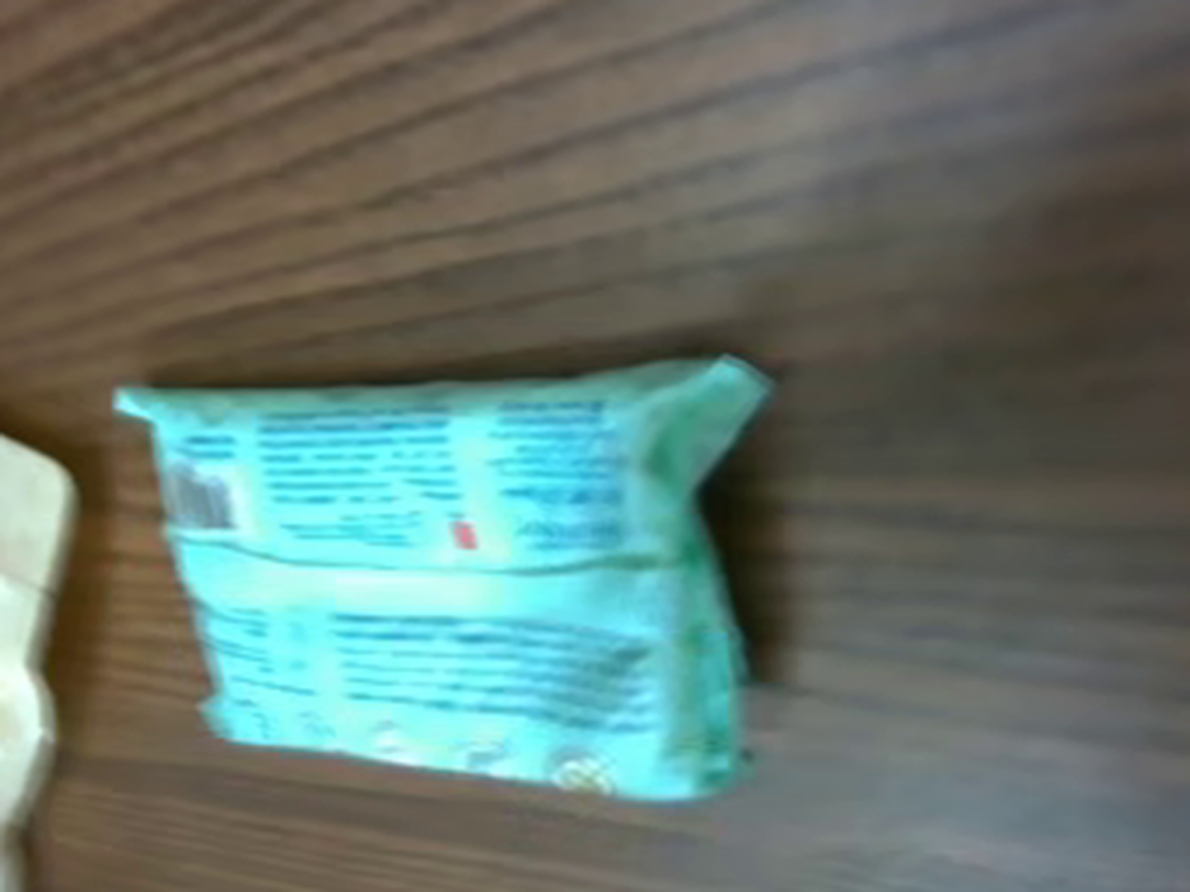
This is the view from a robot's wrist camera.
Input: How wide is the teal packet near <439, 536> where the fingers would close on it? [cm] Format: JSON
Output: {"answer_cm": 6.8}
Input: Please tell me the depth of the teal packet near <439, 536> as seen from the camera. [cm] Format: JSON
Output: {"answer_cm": 18.8}
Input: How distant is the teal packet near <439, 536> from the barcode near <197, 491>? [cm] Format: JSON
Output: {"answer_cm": 5.4}
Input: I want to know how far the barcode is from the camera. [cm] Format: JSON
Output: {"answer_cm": 21.3}
